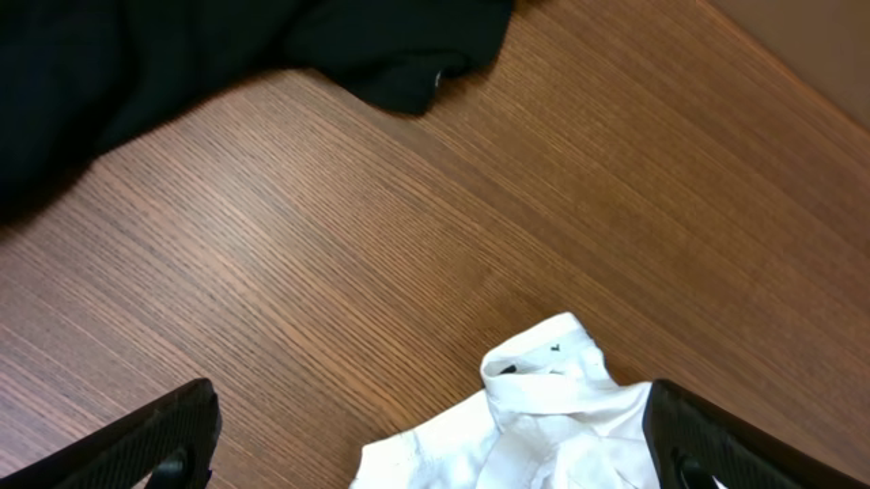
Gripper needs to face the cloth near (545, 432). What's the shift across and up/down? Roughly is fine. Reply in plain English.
The in-plane displacement between the gripper axis and the cloth near (545, 432) amounts to 2 inches to the right and 4 inches down.

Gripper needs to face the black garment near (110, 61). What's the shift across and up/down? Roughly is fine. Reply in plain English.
The in-plane displacement between the gripper axis and the black garment near (110, 61) amounts to 6 inches to the left and 2 inches up.

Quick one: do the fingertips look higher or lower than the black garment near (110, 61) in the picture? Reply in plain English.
The fingertips are lower in the picture.

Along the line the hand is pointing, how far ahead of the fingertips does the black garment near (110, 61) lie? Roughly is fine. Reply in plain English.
Along the tool axis, the black garment near (110, 61) sits beyond the tool tip by 6 inches.

